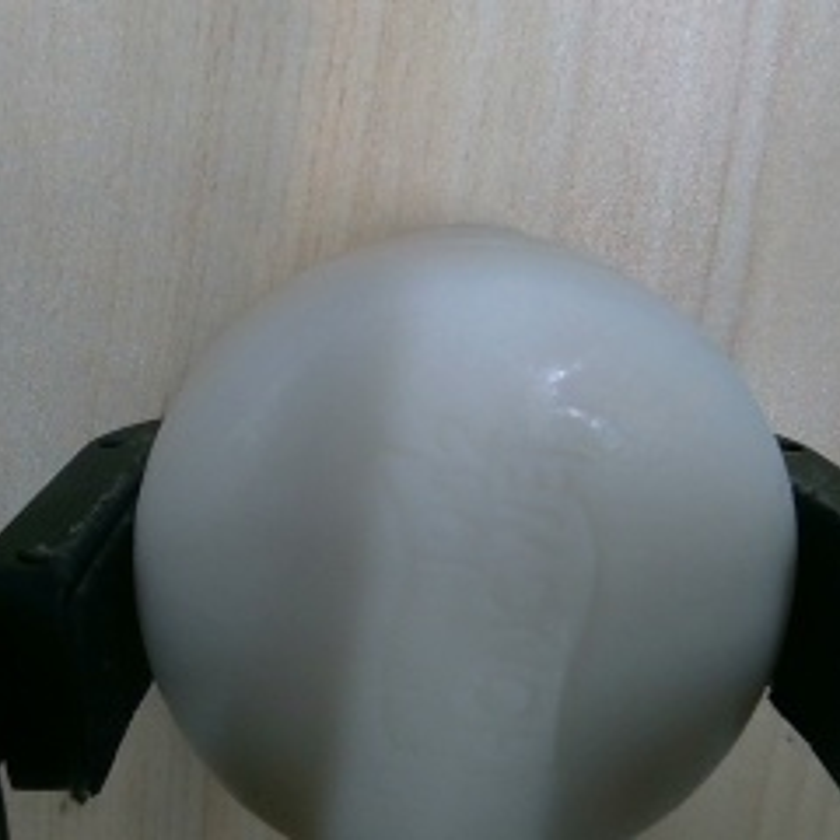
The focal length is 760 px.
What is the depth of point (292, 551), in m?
0.066
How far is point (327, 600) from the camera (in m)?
0.066
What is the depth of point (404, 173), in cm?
9.6
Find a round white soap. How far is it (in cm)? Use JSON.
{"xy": [467, 537], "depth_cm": 6.4}
